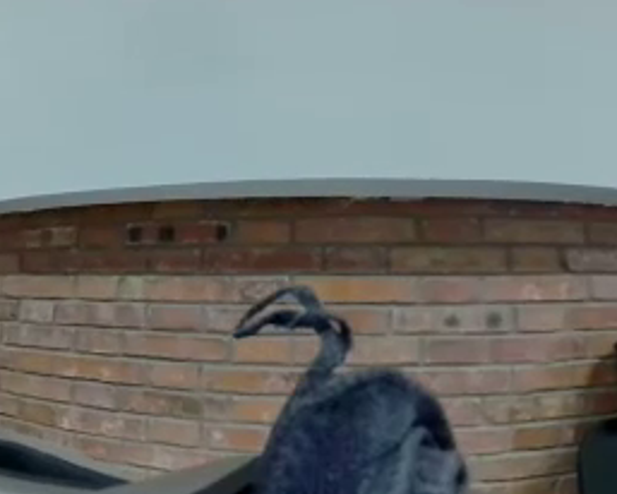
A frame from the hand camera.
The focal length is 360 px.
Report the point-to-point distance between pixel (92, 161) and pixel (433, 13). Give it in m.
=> Straight line: 0.694 m.
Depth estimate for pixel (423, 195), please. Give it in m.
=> Roughly 0.643 m.
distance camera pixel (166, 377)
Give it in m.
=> Depth: 0.666 m.
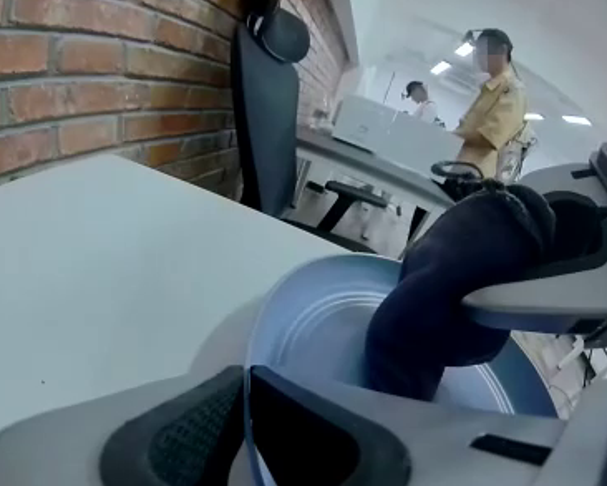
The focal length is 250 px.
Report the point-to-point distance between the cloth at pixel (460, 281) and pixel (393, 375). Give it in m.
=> Straight line: 0.080 m.
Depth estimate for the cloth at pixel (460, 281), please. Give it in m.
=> Roughly 0.116 m.
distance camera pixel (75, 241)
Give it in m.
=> Depth: 0.158 m.
